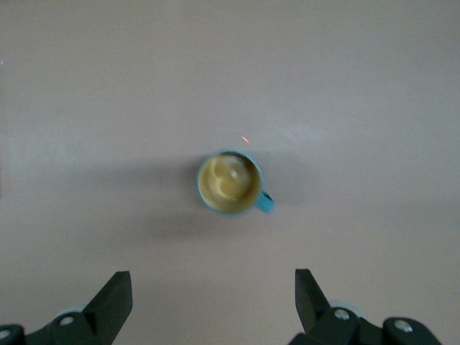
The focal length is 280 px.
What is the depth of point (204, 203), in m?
0.44
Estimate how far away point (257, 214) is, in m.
0.44
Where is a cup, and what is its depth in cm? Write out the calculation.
Location: (228, 177)
Edges: (197, 183), (263, 180)
Size in pixels = √((263 - 197)² + (183 - 180)²) = 66 px
Real size ≈ 9.6 cm
Depth = focal length · real size / size in pixels = 280 · 9.6 / 66 = 40.7 cm
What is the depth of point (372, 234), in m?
0.43
